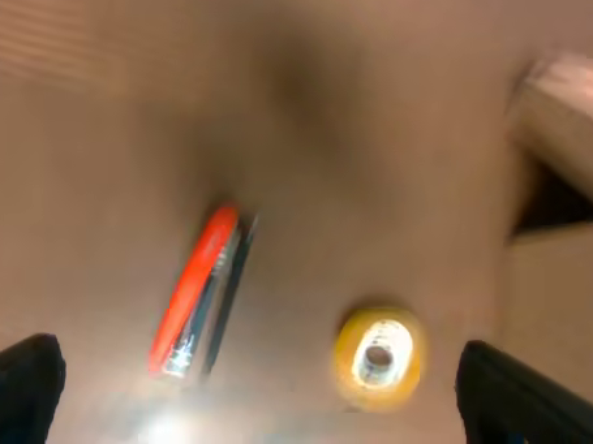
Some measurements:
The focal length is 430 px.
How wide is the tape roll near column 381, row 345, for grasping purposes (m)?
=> ~0.058 meters
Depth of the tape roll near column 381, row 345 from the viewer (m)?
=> ~0.287 meters
